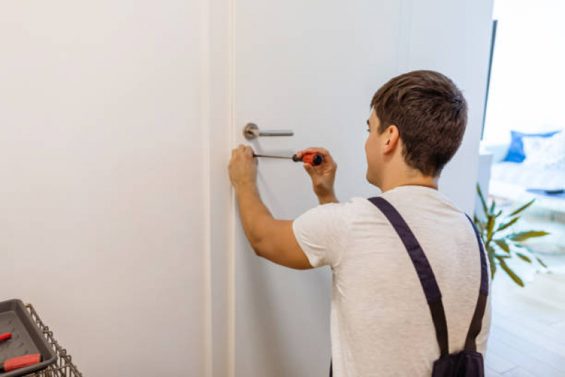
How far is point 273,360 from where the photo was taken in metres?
1.34

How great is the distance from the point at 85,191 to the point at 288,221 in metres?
0.48

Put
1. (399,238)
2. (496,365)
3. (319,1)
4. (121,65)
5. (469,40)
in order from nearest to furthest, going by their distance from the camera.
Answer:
(399,238) → (121,65) → (319,1) → (469,40) → (496,365)

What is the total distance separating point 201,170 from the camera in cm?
116

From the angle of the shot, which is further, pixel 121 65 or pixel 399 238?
pixel 121 65

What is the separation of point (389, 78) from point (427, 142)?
0.61 m

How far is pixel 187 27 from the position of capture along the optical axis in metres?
1.08

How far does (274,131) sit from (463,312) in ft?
2.16

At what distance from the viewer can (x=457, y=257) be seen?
2.85 ft

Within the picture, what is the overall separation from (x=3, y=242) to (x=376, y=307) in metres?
0.80

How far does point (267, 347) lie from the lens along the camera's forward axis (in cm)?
132

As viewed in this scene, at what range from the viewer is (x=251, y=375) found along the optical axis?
4.26ft

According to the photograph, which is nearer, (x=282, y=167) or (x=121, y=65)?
(x=121, y=65)

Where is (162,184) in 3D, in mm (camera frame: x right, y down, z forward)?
(-305, -11, 1100)

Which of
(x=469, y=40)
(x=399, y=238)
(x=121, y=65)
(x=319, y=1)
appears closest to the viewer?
(x=399, y=238)

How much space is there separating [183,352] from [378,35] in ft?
3.74

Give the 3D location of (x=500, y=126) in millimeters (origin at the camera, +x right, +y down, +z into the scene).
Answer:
(2608, -737, 5164)

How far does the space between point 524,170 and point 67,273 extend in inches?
177

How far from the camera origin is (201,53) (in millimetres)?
1107

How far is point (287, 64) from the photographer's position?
3.99ft

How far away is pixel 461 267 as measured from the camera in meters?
0.87

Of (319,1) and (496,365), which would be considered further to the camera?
(496,365)

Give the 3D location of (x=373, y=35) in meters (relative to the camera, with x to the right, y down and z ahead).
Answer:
(0.29, -0.49, 1.39)
